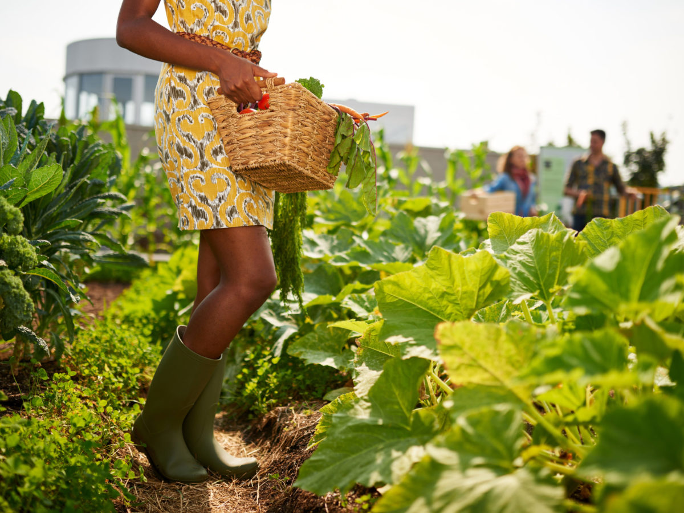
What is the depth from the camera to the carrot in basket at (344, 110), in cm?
153.9
